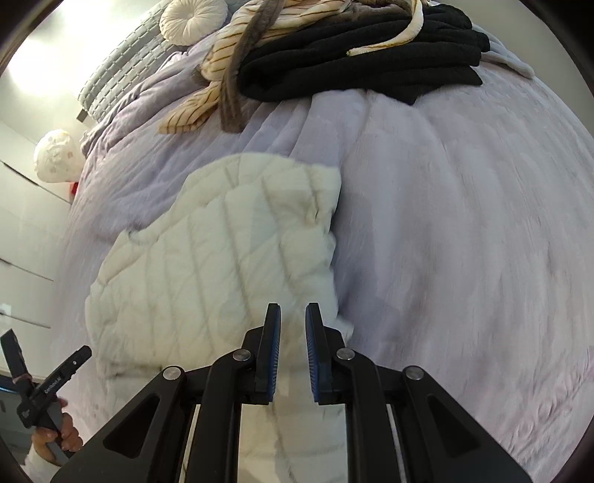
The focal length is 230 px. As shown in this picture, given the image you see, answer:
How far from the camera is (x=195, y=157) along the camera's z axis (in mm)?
350

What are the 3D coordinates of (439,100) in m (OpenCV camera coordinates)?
(0.190, -0.198, 0.197)

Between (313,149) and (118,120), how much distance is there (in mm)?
1182

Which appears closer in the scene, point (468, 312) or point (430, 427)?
point (430, 427)

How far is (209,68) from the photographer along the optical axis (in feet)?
0.893

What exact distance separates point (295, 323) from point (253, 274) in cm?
4.8

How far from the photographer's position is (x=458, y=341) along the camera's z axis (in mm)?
124

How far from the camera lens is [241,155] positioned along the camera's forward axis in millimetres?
245

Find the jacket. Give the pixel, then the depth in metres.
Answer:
(208, 268), 0.180 metres

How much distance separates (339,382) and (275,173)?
7.21 inches

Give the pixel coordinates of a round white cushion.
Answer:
(193, 18)

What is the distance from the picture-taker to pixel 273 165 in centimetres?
21.6

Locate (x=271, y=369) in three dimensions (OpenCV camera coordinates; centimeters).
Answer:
(-0.7, 4.1, 7.3)

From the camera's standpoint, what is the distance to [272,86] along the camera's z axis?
0.819ft

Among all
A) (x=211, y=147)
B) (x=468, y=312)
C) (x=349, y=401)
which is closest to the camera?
(x=349, y=401)

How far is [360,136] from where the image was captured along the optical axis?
0.688 feet

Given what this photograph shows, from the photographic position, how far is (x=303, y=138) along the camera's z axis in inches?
9.37

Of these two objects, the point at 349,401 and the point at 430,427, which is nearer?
the point at 430,427

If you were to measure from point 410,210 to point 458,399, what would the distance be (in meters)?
0.159
